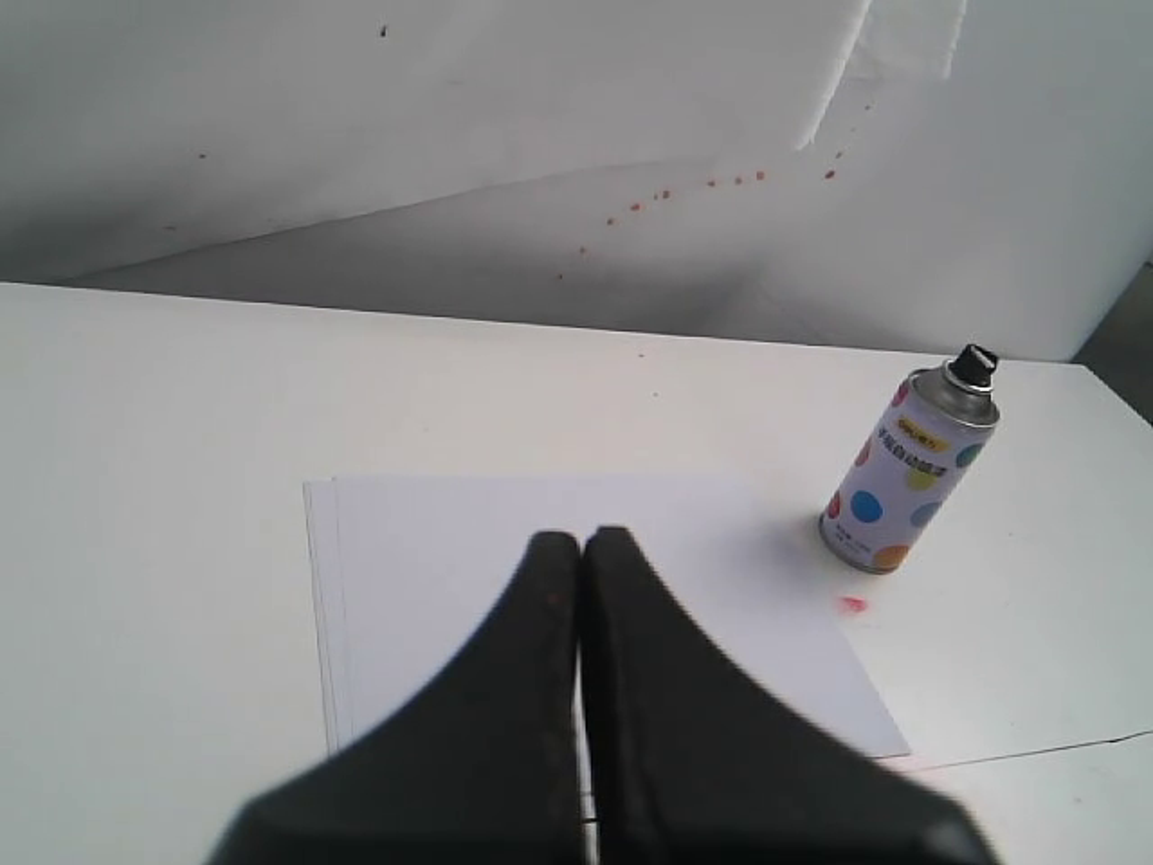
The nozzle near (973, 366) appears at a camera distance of 54 cm.
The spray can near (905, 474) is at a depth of 56 cm.
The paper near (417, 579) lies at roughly 50 cm from the camera.
